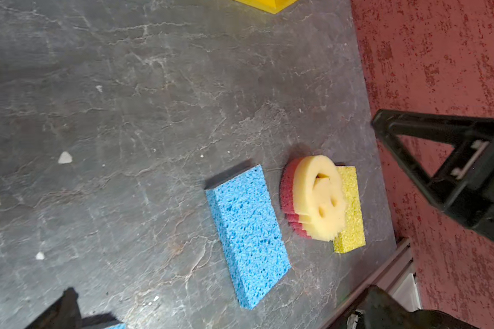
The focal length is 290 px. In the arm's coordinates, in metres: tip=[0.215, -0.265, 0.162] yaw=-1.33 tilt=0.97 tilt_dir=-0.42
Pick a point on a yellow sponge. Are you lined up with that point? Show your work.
Yellow sponge: pixel (350, 239)
Spot straight below the gripper: (75, 262)
Error right in the image ≈ 0.387 m
Error up in the image ≈ -0.001 m
Image right, in the arm's axes = (cos(yaw), sin(yaw)) = (cos(-1.33), sin(-1.33)) = (0.238, -0.971)
Image up, in the arm's axes = (-sin(yaw), cos(yaw)) = (0.971, 0.238)
Move = error right × image right + error up × image up = 0.387 × (0.238, -0.971) + (-0.001) × (0.971, 0.238) = (0.091, -0.376) m
Goal = tip + move = (0.215, -0.265) + (0.091, -0.376) = (0.306, -0.641) m
Distance to move = √(0.091² + (-0.376)²) = 0.387 m
Lined up (within 0.02 m)? 0.387 ≥ 0.02, so no
